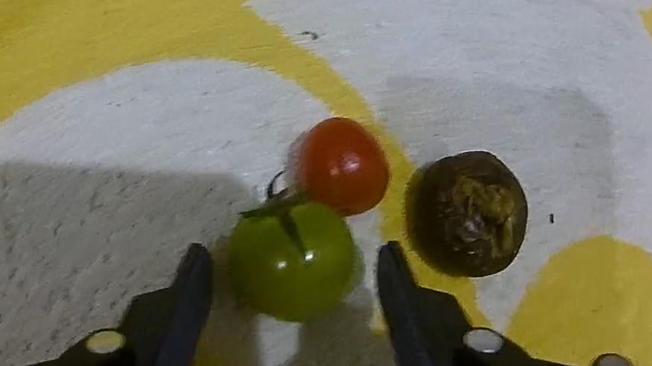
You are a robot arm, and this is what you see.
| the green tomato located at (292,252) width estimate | 3.2 centimetres |
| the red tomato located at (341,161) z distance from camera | 12.3 centimetres |
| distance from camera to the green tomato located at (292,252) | 10.7 centimetres |
